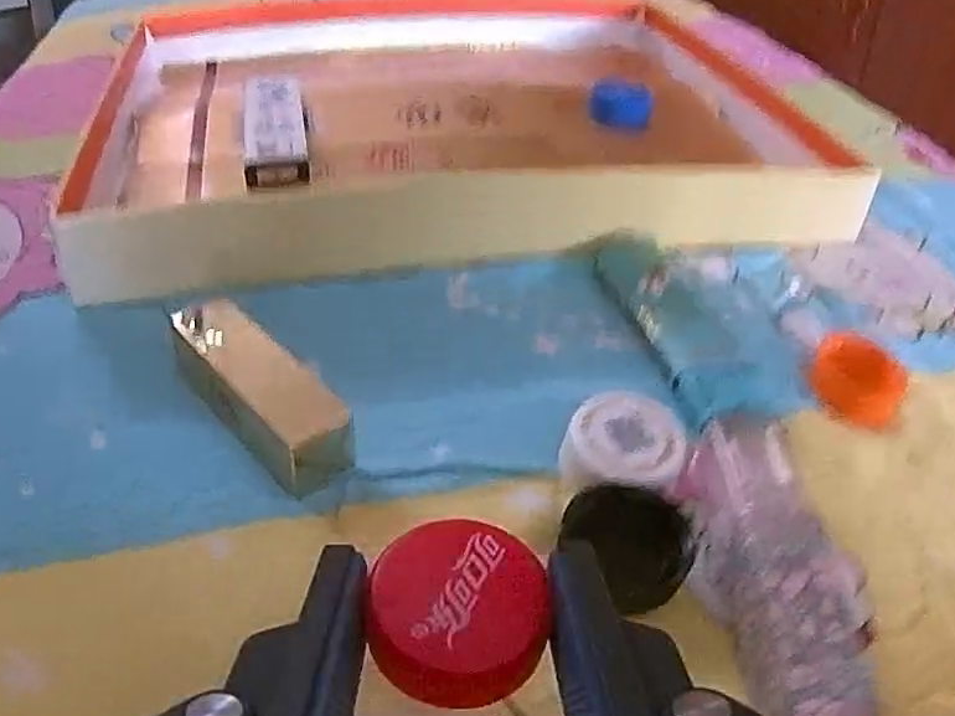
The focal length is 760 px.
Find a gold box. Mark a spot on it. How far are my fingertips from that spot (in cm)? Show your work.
Where the fingertips would meet: at (459, 567), depth ≈ 13.1 cm
Gold box: at (264, 397), depth ≈ 17.5 cm
Forward = object depth - fingertip depth = 17.5 - 13.1 = 4.4 cm
Right of the fingertips ≈ -4.6 cm
Down from the fingertips ≈ -2.8 cm
Total distance = √(forward² + right² + down²) = √(4.4² + (-4.6)² + (-2.8)²) = 7.0 cm
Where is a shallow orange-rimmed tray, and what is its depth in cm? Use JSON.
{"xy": [469, 236], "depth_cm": 23.9}
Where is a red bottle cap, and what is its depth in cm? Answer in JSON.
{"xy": [459, 629], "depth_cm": 10.8}
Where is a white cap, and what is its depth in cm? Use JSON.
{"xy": [624, 441], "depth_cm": 17.8}
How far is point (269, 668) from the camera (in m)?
0.090
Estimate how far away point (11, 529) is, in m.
0.156
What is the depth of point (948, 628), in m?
0.150
